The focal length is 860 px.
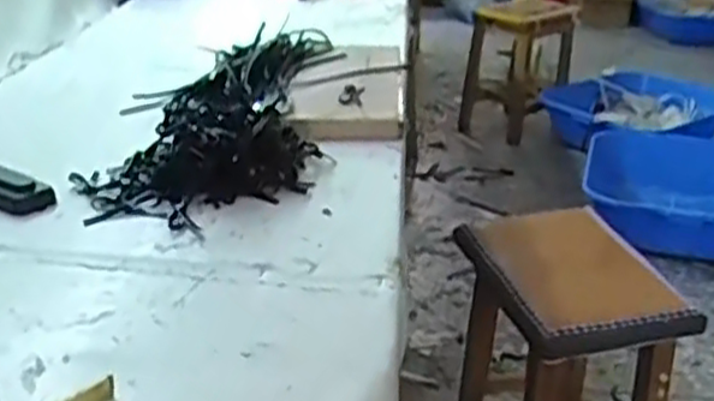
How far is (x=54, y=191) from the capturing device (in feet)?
2.966

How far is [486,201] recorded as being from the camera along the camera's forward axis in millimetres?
2744

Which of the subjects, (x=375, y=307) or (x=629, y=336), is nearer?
(x=375, y=307)

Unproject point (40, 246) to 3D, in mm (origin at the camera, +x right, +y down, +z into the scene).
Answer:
(-300, 44, 812)

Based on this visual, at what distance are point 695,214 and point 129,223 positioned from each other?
2.028m

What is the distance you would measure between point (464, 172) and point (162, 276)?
2.240m

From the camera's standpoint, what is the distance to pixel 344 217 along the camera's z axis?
34.23 inches

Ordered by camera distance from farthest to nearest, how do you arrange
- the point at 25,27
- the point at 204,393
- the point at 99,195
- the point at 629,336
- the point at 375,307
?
1. the point at 25,27
2. the point at 629,336
3. the point at 99,195
4. the point at 375,307
5. the point at 204,393

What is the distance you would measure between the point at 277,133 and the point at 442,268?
4.246 ft

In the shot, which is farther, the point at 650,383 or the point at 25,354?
the point at 650,383

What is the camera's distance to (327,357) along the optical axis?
2.151 feet

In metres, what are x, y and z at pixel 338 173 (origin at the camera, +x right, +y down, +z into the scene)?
(-0.021, -0.031, 0.972)

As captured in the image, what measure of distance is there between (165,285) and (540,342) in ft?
1.868

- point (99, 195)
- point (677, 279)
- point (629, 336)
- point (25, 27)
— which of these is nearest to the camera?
point (99, 195)

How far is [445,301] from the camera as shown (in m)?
2.072

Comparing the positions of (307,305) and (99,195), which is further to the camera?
(99,195)

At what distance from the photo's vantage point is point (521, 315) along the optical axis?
3.868 feet

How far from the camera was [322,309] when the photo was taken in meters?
0.715

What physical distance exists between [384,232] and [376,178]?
5.72 inches

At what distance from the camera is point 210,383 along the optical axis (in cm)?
63.7

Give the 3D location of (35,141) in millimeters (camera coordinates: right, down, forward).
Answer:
(-400, -74, 1068)

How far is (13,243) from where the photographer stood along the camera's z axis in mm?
821

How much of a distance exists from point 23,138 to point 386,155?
461 mm
